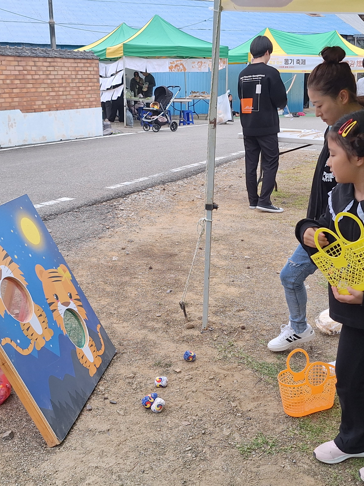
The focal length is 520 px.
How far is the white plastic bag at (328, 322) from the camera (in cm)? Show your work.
Edges: (320, 313), (338, 333)
Physical size: about 19.4 cm
Apparent size = sqrt((338 - 320)^2 + (333 - 313)^2) = 27 px
Distance from the camera = focal length * physical size / apparent size = 520 * 19.4 / 27 = 373.6 cm
